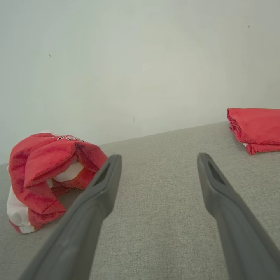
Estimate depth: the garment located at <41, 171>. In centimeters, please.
Approx. 21.9cm.
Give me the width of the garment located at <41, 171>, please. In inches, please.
Approx. 5.4in.
